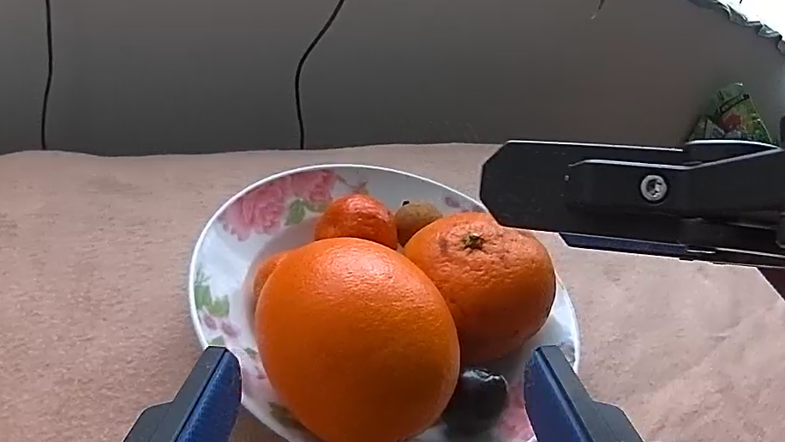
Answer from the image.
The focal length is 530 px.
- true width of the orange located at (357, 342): 6 centimetres.
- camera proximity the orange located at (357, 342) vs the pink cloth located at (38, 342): The orange.
